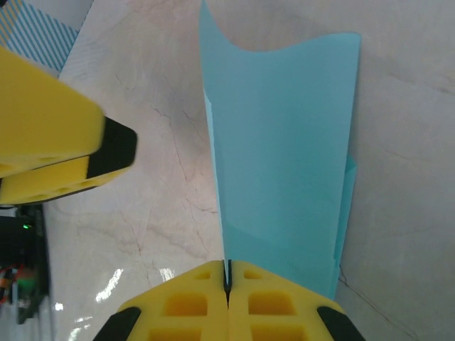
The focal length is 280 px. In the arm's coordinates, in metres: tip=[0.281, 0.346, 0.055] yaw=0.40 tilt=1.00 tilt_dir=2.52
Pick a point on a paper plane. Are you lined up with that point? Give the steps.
Paper plane: at (284, 142)
Spot straight below the gripper: (290, 274)
Offset right in the picture ≈ 0.005 m (as if seen from straight overhead; perspective puts the point's pixel left of the landing spot)
Offset up in the picture ≈ 0.062 m
Picture right, in the arm's axes = (cos(yaw), sin(yaw)) = (cos(0.40), sin(0.40)) = (0.921, 0.389)
Picture up, in the arm's axes = (-sin(yaw), cos(yaw)) = (-0.389, 0.921)
Move = offset right × picture right + offset up × picture up = 0.005 × (0.921, 0.389) + 0.062 × (-0.389, 0.921) = (-0.020, 0.059) m
Goal = tip + move = (0.281, 0.346) + (-0.020, 0.059) = (0.261, 0.405) m
Distance to move = √((-0.020)² + 0.059²) = 0.062 m
Lined up (within 0.02 m)? 0.062 ≥ 0.02, so no
